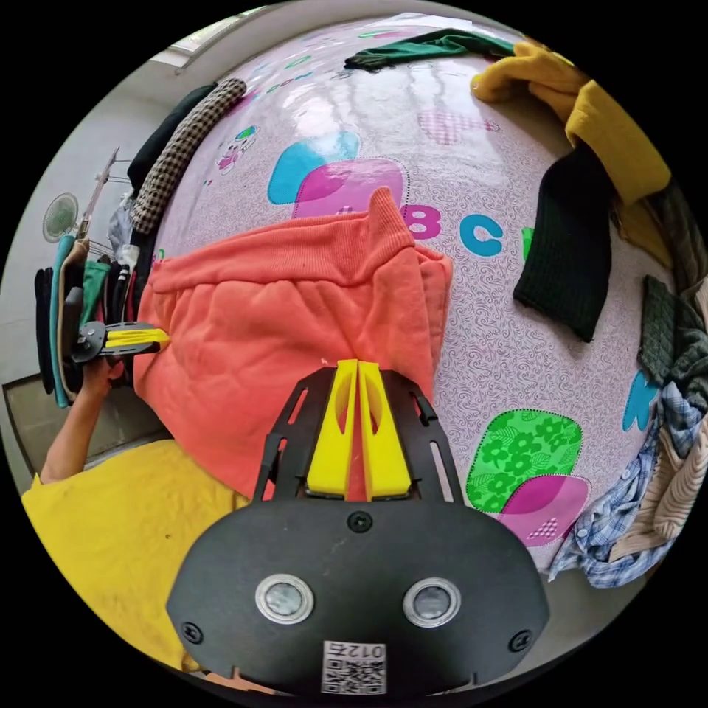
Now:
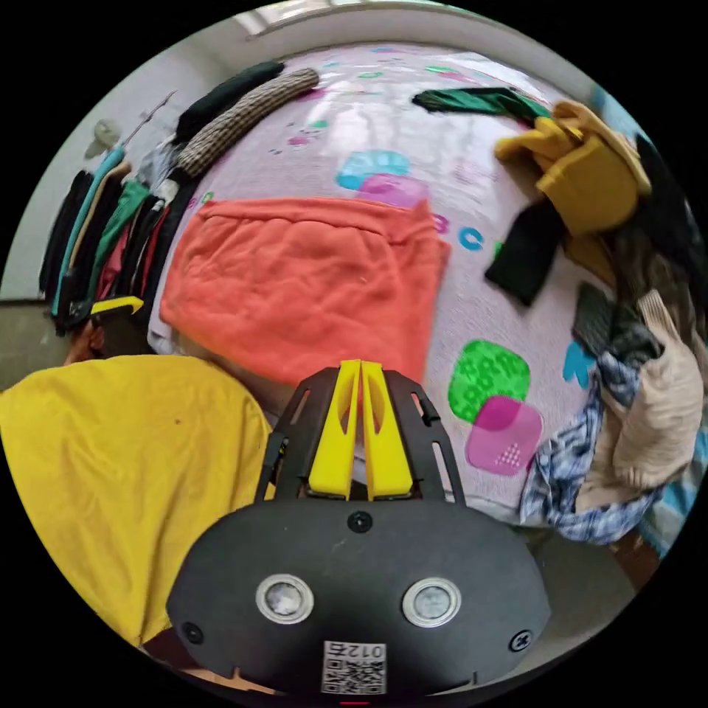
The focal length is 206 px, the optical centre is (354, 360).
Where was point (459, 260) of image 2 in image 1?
[469, 279]
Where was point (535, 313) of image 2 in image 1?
[595, 345]
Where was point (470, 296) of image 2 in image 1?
[494, 341]
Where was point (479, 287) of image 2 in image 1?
[506, 322]
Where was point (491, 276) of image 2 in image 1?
[524, 297]
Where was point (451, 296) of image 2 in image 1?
[463, 347]
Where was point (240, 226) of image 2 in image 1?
[176, 302]
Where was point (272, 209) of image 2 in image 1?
[195, 271]
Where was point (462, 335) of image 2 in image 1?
[484, 408]
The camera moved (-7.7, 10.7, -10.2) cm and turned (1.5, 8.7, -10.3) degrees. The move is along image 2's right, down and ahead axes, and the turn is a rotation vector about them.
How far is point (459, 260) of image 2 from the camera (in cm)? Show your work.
Same point in image 1: (469, 279)
Lens distortion: too large to triangulate
Depth by eye ≈ 28.2 cm
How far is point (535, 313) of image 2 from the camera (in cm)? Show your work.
Same point in image 1: (595, 345)
Lens distortion: too large to triangulate
Depth by eye ≈ 25.7 cm
